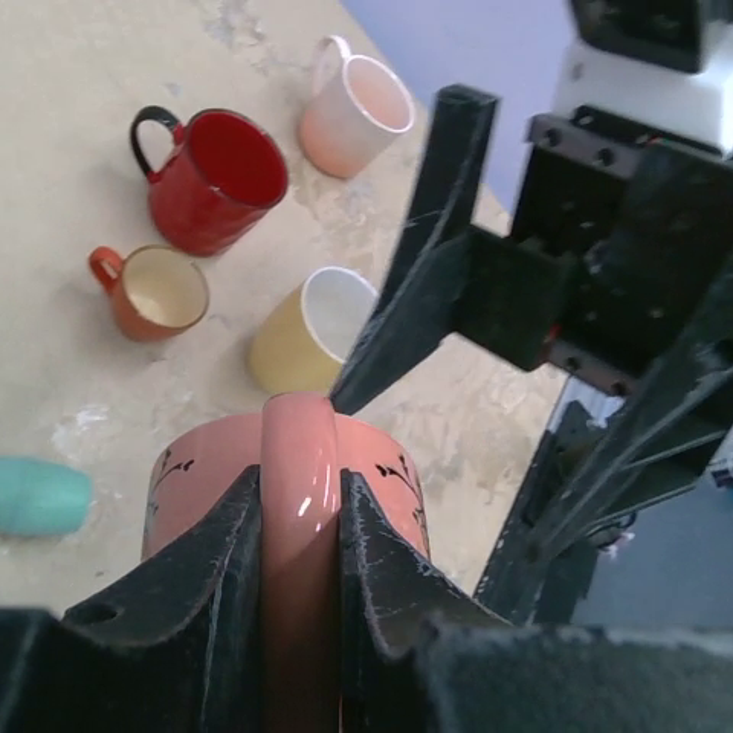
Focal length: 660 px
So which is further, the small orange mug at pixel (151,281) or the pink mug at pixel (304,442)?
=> The small orange mug.
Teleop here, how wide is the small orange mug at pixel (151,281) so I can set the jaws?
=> 6.5 centimeters.
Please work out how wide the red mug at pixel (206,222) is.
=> 10.8 centimeters.
